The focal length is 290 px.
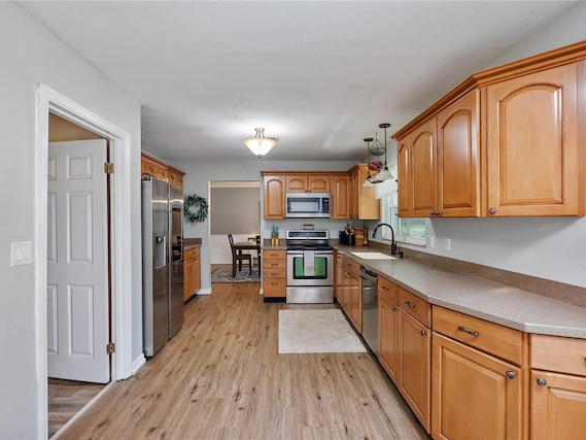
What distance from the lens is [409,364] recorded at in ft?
6.39

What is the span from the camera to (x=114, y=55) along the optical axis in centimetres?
190

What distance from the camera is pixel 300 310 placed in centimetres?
429

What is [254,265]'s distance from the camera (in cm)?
804

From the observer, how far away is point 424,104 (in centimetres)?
276

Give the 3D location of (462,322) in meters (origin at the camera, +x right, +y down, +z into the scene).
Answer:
(0.87, 0.52, 1.50)

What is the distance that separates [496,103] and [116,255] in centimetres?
284

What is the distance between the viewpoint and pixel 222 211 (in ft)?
28.6

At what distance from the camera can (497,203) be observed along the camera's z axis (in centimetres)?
163

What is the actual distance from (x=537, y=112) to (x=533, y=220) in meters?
0.61

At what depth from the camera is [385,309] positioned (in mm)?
2385

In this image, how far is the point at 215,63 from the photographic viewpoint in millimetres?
2007

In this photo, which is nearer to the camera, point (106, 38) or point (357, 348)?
point (106, 38)

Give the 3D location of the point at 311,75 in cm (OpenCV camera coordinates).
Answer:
(14, -109, 219)

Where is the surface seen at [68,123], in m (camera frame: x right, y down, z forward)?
(-1.92, -0.83, 2.45)

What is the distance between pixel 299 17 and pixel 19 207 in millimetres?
1747

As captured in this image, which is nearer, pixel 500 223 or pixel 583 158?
pixel 583 158

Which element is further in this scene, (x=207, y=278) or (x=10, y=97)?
(x=207, y=278)

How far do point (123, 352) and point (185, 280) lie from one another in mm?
2070

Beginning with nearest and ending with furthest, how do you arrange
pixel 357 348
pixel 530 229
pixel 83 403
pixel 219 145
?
1. pixel 530 229
2. pixel 83 403
3. pixel 357 348
4. pixel 219 145

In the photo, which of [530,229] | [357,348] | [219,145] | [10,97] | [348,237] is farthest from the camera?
[348,237]

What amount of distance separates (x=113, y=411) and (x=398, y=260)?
2841mm

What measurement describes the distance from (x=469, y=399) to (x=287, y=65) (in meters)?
2.26
